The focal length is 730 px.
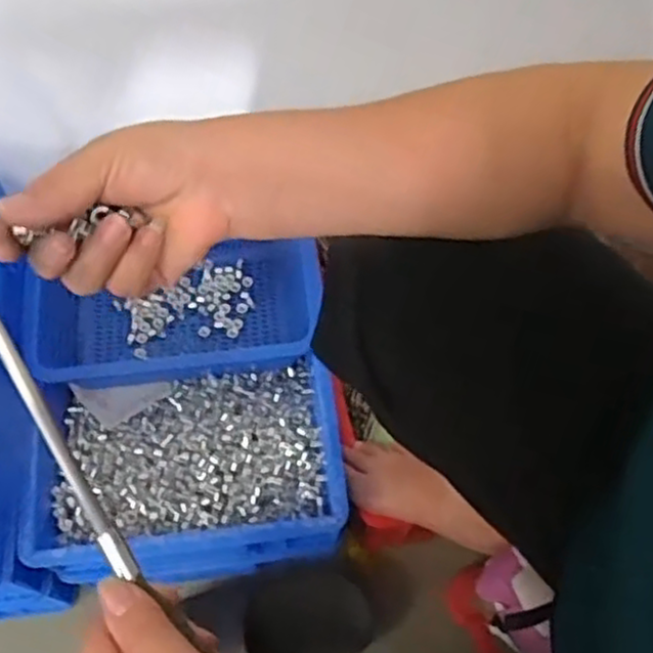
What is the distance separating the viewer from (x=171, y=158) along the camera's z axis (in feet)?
1.216

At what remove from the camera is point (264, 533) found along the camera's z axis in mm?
667

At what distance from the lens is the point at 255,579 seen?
773 millimetres

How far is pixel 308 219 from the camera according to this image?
39.9cm

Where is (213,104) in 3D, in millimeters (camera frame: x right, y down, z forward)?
(-113, -219, 739)

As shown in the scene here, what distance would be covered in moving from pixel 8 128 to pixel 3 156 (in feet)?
0.116

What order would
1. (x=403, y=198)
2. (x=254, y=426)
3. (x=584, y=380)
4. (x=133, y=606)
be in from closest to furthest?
(x=133, y=606)
(x=403, y=198)
(x=584, y=380)
(x=254, y=426)

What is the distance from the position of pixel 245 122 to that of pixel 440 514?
46.2cm

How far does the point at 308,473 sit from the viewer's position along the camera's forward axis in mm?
729

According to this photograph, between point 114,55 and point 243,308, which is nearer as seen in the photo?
point 114,55

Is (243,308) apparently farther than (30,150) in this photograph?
Yes

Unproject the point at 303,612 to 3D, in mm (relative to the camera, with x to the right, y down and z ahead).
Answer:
(-25, 306, 766)

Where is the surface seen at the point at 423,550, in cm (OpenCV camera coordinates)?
(11.7, 27.1, 87.2)

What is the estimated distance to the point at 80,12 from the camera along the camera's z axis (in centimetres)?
66.8

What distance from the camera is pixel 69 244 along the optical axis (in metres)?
0.354

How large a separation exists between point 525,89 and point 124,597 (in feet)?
1.068

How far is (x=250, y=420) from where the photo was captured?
2.521ft

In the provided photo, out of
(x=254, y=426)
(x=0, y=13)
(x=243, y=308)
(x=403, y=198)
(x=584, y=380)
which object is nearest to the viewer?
(x=403, y=198)

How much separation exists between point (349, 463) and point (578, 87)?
0.462 metres

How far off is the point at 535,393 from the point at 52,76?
53.7 centimetres

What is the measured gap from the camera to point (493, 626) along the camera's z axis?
0.636m

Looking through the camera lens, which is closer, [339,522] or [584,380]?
[584,380]
